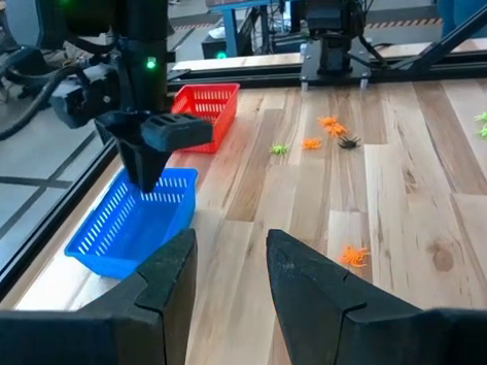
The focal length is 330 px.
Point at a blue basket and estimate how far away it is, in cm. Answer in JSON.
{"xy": [137, 220], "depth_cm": 45.9}
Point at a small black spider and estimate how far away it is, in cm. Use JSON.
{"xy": [348, 143], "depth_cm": 50.1}
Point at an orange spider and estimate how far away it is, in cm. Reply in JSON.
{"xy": [352, 256], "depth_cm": 35.5}
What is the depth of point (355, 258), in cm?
35.2
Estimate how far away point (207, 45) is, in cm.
216.8
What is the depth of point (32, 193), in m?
2.128
